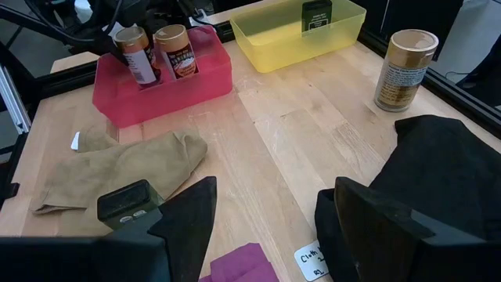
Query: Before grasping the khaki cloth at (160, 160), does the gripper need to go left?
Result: yes
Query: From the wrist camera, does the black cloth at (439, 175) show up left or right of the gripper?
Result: right
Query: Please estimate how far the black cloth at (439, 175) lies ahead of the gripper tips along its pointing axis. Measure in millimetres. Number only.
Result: 162
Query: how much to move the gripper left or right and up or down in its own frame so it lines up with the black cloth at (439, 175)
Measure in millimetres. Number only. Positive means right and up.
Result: 204, -81
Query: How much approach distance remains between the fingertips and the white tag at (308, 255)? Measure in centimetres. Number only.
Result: 12.9
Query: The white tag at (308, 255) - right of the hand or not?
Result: yes
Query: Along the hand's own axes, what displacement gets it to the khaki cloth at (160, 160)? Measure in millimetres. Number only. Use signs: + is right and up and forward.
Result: -144, -97, 238
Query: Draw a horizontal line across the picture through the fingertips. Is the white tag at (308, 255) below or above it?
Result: below
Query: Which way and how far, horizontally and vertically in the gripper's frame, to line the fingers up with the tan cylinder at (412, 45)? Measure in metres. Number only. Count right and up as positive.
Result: 0.211, 0.059
